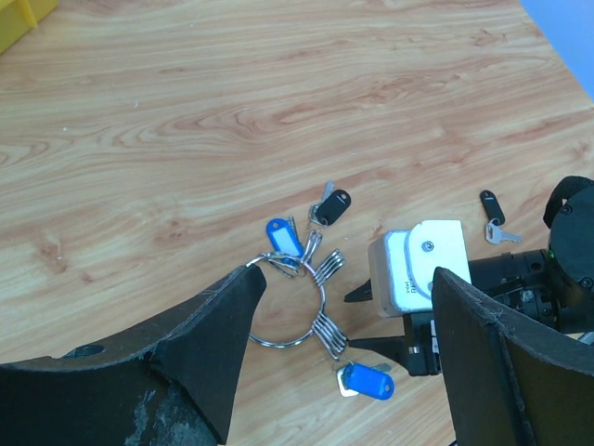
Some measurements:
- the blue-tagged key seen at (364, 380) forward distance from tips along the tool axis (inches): 1.3
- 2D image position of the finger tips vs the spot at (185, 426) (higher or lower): higher
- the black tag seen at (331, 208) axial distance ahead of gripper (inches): 7.4
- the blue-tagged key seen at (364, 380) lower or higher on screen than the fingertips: lower
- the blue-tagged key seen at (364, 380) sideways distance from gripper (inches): 0.7 right
